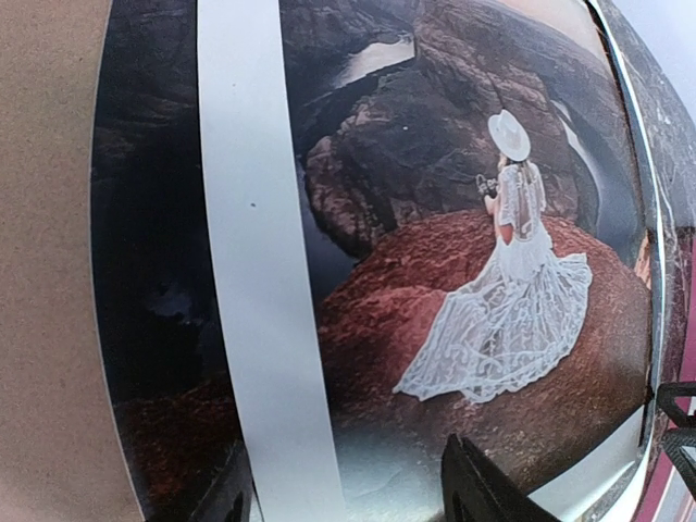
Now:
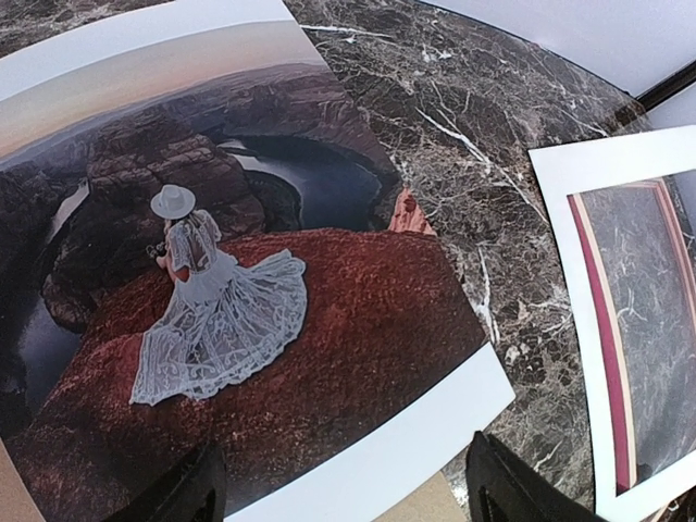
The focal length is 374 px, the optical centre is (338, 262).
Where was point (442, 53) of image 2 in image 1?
[665, 118]
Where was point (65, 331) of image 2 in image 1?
[331, 243]
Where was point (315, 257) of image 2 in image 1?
[598, 273]
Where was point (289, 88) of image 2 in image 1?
[596, 81]
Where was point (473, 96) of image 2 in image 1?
[677, 172]
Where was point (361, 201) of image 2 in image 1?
[627, 233]
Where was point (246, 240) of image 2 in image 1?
[561, 225]
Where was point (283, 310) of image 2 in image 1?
[569, 319]
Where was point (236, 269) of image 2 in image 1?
[549, 253]
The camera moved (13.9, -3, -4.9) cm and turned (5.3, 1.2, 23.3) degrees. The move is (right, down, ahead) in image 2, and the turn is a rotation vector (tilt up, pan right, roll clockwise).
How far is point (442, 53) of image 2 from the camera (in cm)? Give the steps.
Match in image 1: (665, 118)
Lens distortion: too large to triangulate
Depth ≈ 32.0 cm
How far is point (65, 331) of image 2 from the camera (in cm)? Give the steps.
Match in image 1: (331, 243)
Lens distortion: too large to triangulate
Depth ≈ 15.7 cm
